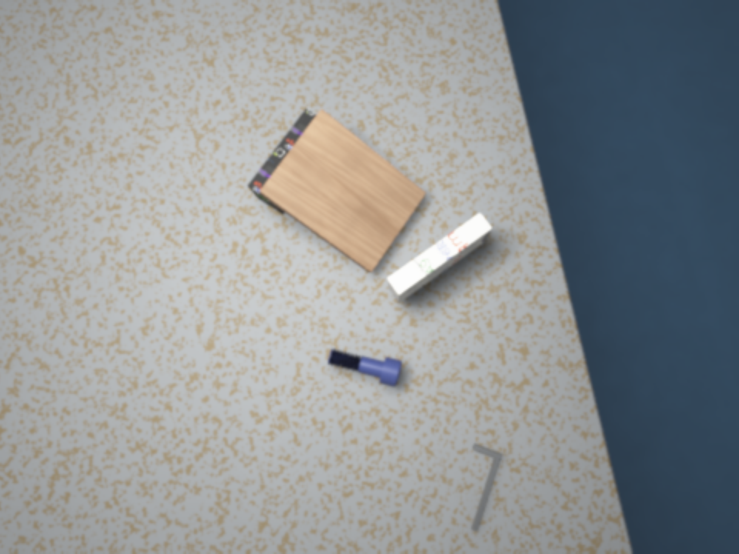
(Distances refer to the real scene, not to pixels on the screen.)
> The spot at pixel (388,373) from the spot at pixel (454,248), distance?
12.4 cm
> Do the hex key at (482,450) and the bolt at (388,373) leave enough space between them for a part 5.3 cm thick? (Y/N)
Y
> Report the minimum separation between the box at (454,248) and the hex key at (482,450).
14.5 cm
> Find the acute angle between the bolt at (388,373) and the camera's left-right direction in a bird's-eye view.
15 deg
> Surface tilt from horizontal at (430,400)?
0 deg
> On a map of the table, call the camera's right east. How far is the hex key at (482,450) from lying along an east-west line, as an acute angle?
69 deg
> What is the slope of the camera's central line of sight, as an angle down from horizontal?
80 deg
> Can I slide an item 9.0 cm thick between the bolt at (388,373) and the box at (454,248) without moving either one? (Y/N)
N
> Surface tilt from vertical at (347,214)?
70 deg
